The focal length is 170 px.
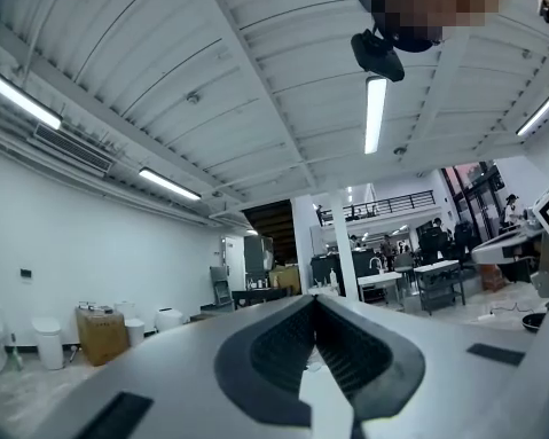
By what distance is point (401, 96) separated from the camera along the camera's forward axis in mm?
1418

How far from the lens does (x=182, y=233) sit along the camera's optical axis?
4.063 metres

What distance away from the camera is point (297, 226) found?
139.80 inches

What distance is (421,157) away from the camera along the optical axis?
2.560 m

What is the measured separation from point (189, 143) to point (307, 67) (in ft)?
5.847

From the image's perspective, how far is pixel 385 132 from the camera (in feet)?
6.683

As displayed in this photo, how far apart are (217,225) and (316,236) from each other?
8.665ft

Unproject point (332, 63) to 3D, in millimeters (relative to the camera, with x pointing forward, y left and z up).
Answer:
(1203, -476, 1467)

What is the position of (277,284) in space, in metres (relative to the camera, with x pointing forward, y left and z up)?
(3.169, -0.040, -1.230)

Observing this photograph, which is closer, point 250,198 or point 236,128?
point 236,128

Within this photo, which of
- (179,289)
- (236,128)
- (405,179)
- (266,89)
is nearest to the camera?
(266,89)

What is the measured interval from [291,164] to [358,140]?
1.105 meters

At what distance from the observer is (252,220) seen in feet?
14.764

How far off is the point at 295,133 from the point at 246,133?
0.637m

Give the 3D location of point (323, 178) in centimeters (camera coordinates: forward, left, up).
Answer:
(332.3, -98.1, 84.3)

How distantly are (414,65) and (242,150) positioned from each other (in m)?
2.420

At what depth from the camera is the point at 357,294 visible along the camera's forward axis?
2.551m

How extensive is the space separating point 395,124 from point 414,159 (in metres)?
1.342

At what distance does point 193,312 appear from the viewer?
12.387 feet

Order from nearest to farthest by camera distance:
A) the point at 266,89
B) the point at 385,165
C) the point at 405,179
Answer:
1. the point at 266,89
2. the point at 385,165
3. the point at 405,179

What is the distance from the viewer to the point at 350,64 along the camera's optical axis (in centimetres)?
118.6

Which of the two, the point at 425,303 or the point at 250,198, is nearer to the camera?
the point at 425,303

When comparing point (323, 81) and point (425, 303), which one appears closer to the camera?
point (323, 81)
